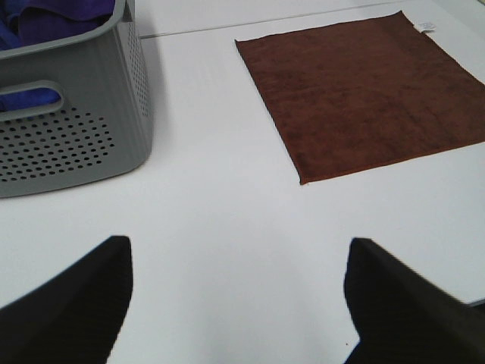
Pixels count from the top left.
Q1. Does aligning the hand with the grey basket seen at (69, 114) involve moving right?
A1. nope

Q2. Tell me whether the jaws would still fall short of the grey basket seen at (69, 114) once pushed 40 cm along their axis.
A2. nope

